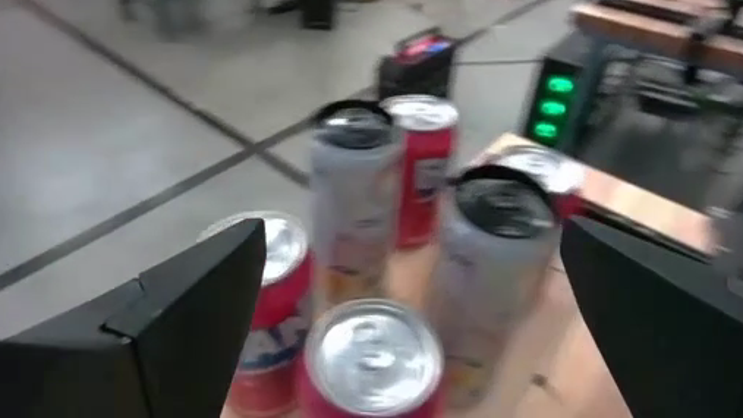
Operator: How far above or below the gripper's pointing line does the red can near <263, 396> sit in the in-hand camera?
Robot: 16.4 cm down
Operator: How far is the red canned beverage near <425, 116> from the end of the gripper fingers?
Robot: approx. 25.9 cm
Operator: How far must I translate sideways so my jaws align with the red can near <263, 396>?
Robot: 7.5 cm left
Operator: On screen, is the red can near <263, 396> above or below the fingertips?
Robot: below
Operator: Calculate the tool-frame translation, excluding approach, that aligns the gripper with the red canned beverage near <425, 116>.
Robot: 2.7 cm right, then 3.9 cm down
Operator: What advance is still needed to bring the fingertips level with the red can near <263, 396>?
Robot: approx. 10.9 cm
